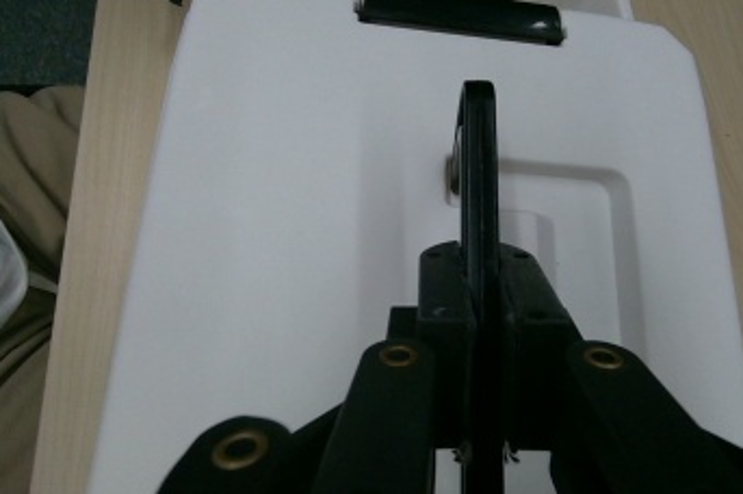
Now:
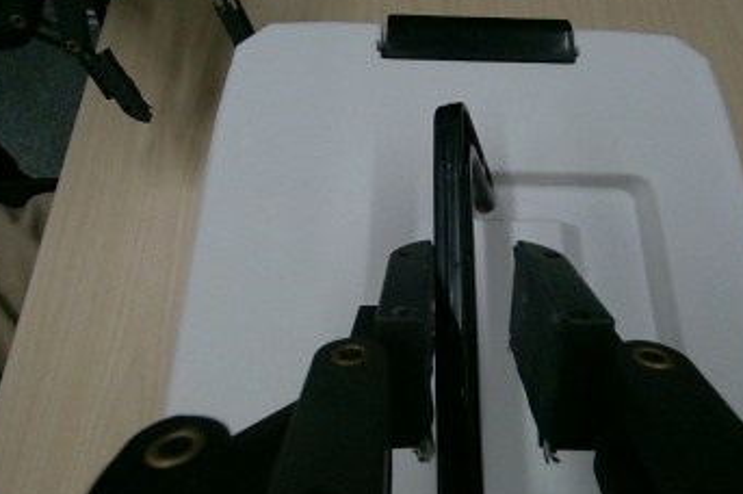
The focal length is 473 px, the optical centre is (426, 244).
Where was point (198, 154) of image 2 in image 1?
hidden
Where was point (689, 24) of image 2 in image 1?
out of view
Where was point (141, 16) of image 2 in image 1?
out of view
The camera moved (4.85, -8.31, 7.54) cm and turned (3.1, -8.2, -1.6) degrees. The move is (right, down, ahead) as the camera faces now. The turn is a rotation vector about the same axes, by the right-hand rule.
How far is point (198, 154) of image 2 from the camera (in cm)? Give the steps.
Match in image 1: hidden, so can't triangulate
Estimated depth ≈ 30.8 cm
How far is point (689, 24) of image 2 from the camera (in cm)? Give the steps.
Match in image 1: out of view, so can't triangulate
Estimated depth ≈ 37.0 cm
